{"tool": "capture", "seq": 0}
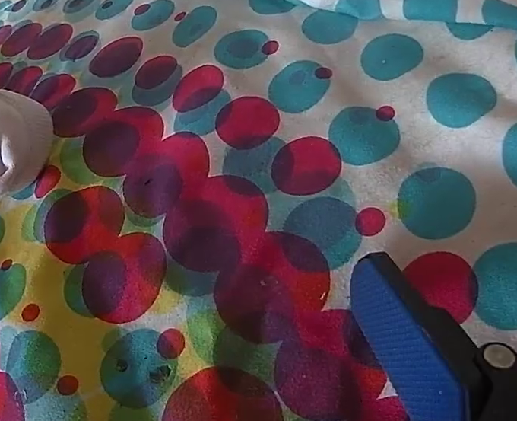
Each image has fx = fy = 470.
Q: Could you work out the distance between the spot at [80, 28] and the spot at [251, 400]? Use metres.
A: 0.215m
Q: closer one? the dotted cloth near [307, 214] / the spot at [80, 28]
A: the dotted cloth near [307, 214]
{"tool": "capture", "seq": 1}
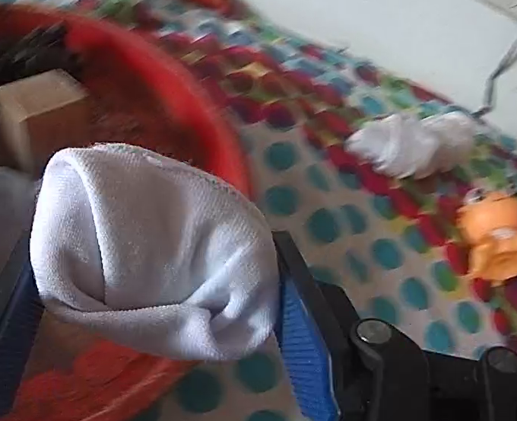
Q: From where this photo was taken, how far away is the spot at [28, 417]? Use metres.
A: 0.189m
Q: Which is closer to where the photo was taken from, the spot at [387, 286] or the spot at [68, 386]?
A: the spot at [68, 386]
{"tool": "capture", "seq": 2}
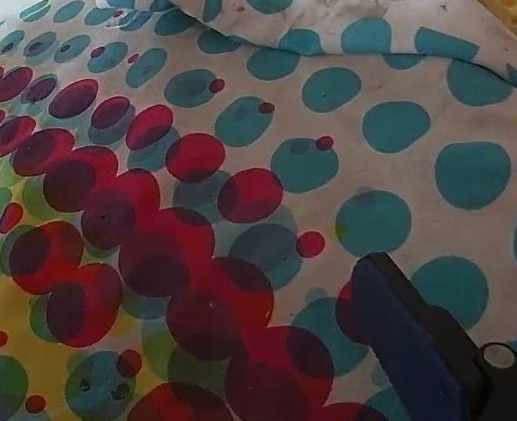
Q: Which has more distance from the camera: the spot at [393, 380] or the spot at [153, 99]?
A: the spot at [153, 99]
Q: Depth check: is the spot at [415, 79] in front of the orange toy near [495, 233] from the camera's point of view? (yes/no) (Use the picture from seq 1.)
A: no
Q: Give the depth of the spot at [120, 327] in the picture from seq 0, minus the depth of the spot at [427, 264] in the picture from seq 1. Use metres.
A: -0.184m
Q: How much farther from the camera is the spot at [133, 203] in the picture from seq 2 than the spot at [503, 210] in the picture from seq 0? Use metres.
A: 0.051m
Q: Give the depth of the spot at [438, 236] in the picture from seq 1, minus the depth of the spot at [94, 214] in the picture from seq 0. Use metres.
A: 0.179m
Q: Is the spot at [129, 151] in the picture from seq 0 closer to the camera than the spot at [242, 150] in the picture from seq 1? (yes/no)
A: yes
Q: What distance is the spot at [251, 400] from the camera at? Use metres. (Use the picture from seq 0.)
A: 0.119m
